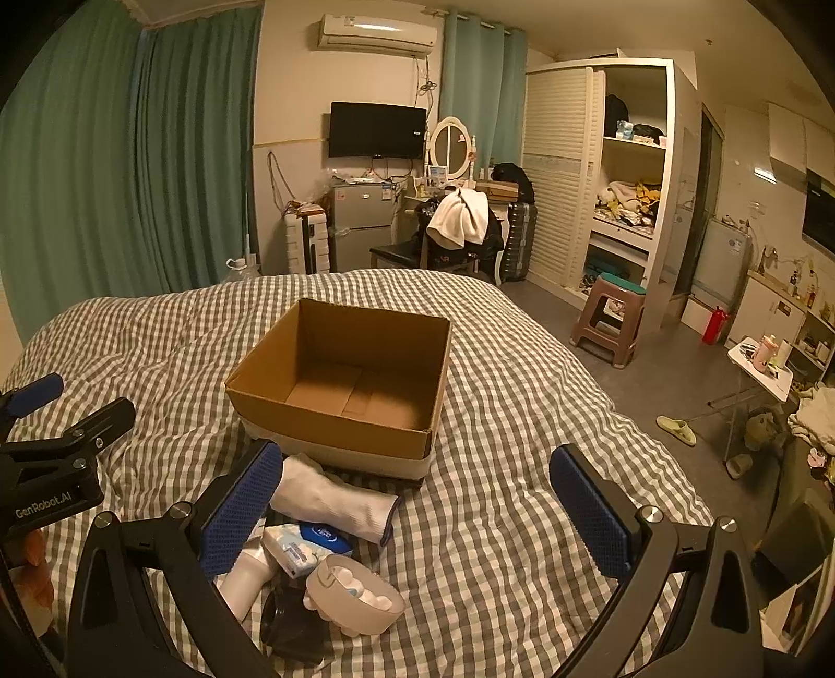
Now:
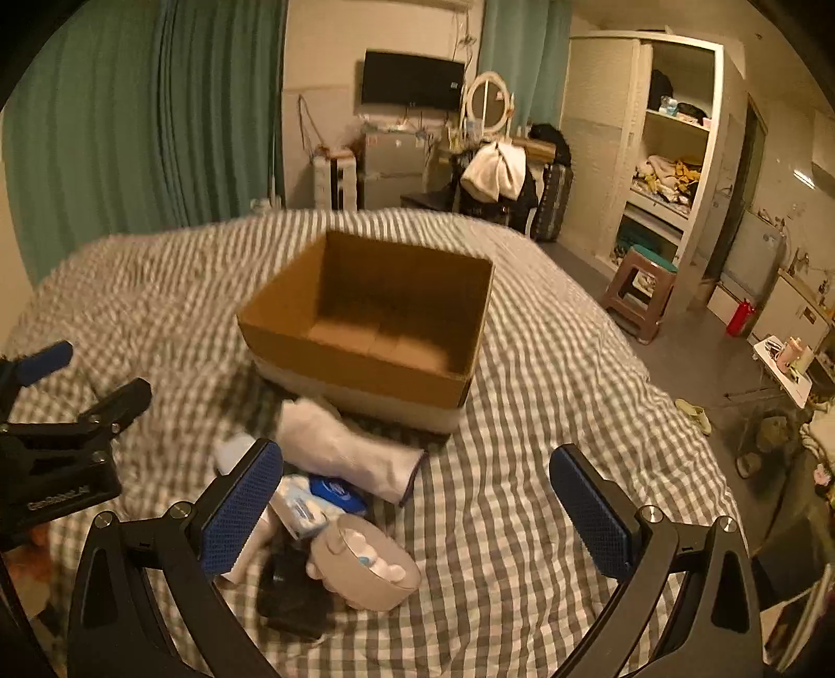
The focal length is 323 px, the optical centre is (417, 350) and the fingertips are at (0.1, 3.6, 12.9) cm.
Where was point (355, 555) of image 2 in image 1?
[344, 587]
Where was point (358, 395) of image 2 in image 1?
[336, 451]
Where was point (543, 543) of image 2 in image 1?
[516, 568]
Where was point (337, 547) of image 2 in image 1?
[328, 581]
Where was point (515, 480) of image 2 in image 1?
[486, 516]
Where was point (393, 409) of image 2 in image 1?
[368, 462]
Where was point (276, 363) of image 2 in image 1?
[262, 426]
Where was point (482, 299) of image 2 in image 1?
[441, 357]
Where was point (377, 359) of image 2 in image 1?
[350, 419]
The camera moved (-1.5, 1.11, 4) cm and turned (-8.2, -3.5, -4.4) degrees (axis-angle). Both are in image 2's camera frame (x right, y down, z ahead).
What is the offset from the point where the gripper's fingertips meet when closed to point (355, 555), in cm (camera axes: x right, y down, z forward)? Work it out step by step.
Match in image 1: (344, 587)
Lens distortion: too large to triangulate
Estimated depth ≈ 17.4 cm
Right of the camera ≈ -4.0 cm
Down from the camera ≈ 13.2 cm
Offset = (right, down, depth) - fingertips = (-4.0, 13.2, 17.4) - (0.1, 3.6, 12.9) = (-4.1, 9.6, 4.5) cm
Between the fingers? no
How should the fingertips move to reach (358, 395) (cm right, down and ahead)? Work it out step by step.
Match in image 1: (336, 451)
Lens distortion: small
Corrected for the turn = (336, 451) rotated by (8.2, 3.5, 4.4) degrees = (354, 396)
Disparity in x = 354 - 358 = -4 px, too small to triangulate
Estimated depth ≈ 27.9 cm
Right of the camera ≈ -5.3 cm
Down from the camera ≈ 4.0 cm
Offset = (right, down, depth) - fingertips = (-5.3, 4.0, 27.9) - (0.1, 3.6, 12.9) = (-5.4, 0.4, 15.0) cm
Between the fingers? no
